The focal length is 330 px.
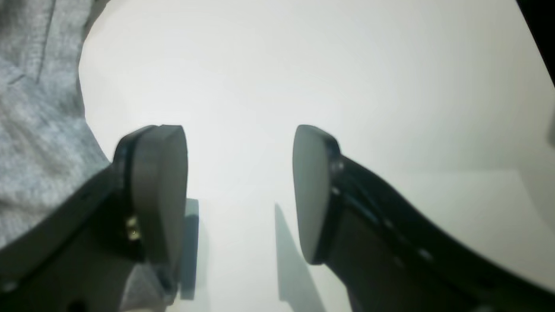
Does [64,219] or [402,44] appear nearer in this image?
[64,219]

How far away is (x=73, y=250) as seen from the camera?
0.06 metres

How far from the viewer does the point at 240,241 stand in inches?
6.79

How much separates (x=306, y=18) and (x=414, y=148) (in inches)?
4.40

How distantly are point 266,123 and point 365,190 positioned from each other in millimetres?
124

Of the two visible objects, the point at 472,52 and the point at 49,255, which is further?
the point at 472,52

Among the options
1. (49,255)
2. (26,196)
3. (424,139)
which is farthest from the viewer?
(424,139)

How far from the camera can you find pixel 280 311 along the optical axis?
0.553ft

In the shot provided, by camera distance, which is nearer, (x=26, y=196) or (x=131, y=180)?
(x=131, y=180)

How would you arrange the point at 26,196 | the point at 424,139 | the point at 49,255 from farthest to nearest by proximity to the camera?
the point at 424,139 → the point at 26,196 → the point at 49,255

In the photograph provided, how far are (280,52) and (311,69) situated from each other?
0.074 feet

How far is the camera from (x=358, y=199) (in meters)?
0.08

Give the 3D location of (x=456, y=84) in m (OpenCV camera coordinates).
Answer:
(0.125, -0.050, 0.238)

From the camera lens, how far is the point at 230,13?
0.687ft

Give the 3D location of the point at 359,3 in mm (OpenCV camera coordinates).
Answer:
(57, -108, 238)

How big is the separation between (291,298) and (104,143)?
0.13m

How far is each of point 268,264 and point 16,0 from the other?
0.20 m

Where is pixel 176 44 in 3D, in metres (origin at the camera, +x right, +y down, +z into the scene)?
(-0.061, -0.067, 0.193)

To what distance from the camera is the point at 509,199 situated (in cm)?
22.3

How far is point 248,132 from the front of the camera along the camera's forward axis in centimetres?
19.1

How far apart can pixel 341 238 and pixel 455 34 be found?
0.744ft

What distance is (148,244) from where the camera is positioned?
0.08 metres

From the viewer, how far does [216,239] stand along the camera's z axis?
0.17m
